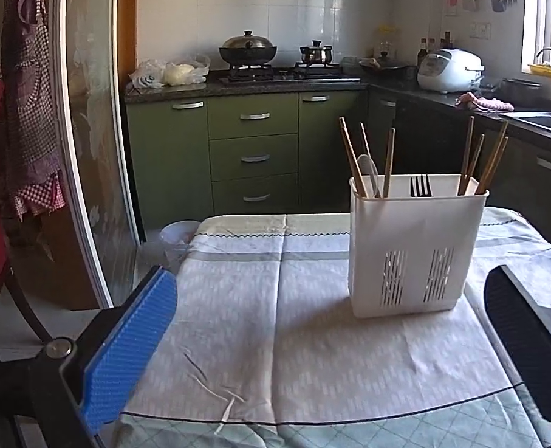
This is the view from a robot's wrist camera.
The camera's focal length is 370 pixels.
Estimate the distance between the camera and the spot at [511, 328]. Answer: I'd estimate 8.7cm.
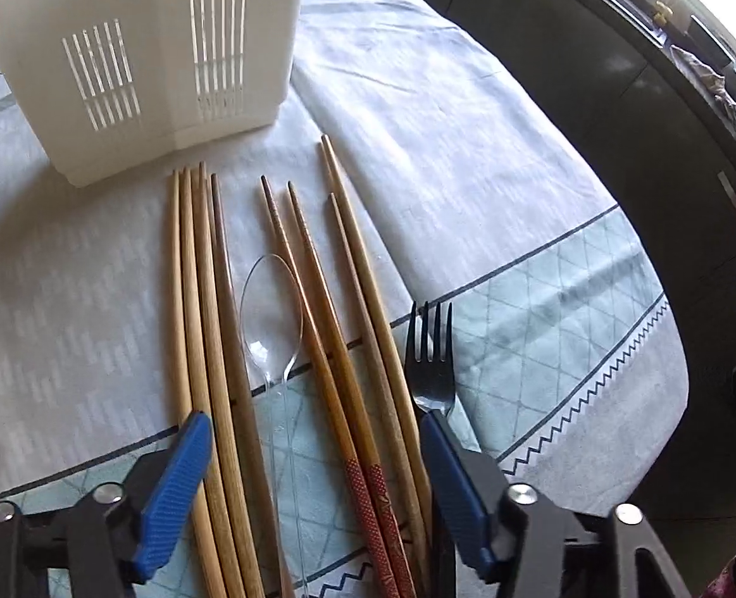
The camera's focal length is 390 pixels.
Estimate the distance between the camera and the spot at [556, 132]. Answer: I'd estimate 29.6cm.
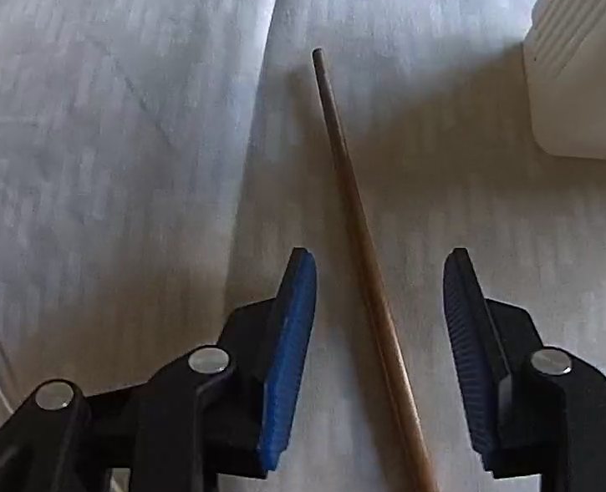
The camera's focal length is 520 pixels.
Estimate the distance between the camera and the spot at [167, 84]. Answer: I'd estimate 16.2cm.
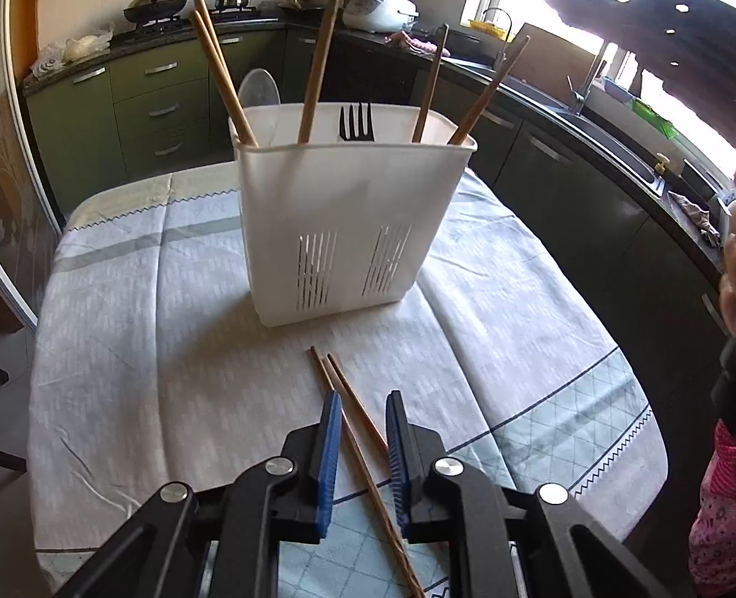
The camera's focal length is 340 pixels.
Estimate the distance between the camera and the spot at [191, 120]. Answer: I'd estimate 134.9cm.
